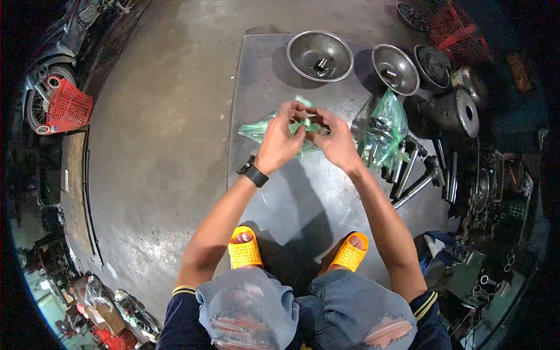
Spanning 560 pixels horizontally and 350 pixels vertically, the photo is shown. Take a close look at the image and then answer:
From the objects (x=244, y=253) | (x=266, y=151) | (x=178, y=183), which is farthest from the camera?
(x=178, y=183)

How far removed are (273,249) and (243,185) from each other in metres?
0.309

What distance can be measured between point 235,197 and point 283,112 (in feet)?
0.527

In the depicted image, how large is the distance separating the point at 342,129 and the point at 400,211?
406 mm

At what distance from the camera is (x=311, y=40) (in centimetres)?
45.0

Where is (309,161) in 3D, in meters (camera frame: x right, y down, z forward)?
(0.075, -0.041, 0.506)

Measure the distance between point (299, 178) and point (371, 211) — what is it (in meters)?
0.241

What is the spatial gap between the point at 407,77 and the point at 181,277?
2.756ft

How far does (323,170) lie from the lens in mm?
512

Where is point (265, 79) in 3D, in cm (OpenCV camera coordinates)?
(-5.4, -29.9, 49.4)

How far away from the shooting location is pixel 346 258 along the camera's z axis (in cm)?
47.4

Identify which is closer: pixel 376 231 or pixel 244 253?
pixel 376 231

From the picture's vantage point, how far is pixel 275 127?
287 mm

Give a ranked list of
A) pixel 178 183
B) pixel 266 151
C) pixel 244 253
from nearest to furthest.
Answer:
pixel 266 151
pixel 244 253
pixel 178 183

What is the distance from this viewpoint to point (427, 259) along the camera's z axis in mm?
498

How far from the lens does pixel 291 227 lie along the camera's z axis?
0.513 metres

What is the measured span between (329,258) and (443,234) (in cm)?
53.4

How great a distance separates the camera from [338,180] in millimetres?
514

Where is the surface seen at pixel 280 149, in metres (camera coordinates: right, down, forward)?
(-0.005, -0.044, 0.293)

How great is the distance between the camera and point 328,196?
51.0 cm

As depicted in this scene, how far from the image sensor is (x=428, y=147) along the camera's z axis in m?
0.533

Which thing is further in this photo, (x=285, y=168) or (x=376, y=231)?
(x=285, y=168)

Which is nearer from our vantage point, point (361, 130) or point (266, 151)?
point (266, 151)
